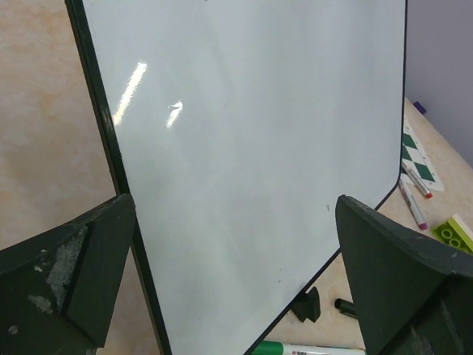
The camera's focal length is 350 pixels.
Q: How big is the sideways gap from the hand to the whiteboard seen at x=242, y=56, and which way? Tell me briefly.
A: Roughly 0.6 cm right for the whiteboard.
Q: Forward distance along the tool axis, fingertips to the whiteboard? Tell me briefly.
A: About 10.8 cm along the axis.
